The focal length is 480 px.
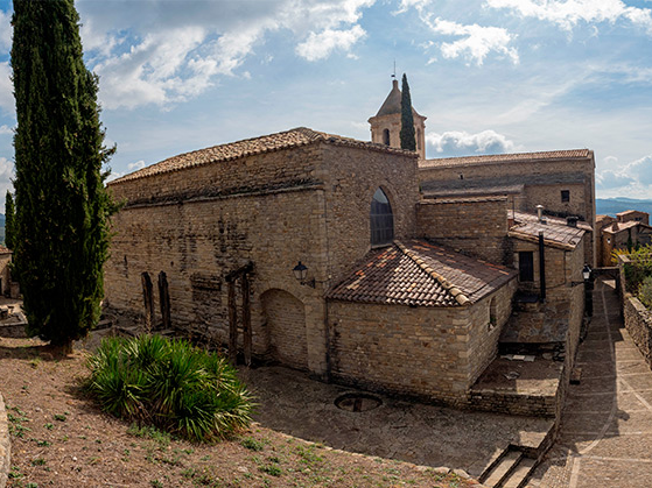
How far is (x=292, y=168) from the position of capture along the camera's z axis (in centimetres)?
1437

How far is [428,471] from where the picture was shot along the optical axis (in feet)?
28.6

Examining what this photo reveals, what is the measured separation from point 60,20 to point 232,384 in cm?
921

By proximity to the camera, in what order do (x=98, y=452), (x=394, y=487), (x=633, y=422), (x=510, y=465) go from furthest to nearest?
(x=633, y=422) → (x=510, y=465) → (x=394, y=487) → (x=98, y=452)

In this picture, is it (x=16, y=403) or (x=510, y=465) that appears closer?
(x=16, y=403)

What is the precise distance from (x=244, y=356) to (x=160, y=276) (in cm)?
577

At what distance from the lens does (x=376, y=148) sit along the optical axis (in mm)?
15524

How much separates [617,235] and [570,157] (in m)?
6.69

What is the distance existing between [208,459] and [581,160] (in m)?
32.0

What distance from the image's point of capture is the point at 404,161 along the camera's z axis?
56.3 ft

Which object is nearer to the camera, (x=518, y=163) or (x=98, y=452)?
(x=98, y=452)

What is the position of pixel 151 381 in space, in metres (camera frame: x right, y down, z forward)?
(-3.06, 2.41, 8.49)

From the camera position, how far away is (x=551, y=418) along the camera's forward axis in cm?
1086

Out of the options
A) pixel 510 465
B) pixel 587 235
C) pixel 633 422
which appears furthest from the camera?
pixel 587 235

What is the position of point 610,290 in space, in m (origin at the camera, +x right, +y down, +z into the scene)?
(18.00, 2.95, 30.09)

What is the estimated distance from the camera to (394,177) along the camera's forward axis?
16610mm

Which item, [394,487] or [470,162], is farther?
[470,162]

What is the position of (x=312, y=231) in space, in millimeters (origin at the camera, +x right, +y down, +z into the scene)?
(-397, -366, 13730)

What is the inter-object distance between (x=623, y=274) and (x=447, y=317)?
17.3 metres

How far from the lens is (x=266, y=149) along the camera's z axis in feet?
48.8

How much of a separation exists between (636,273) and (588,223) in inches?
375

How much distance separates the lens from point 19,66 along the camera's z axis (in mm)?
11163

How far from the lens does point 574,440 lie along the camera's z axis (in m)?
11.3
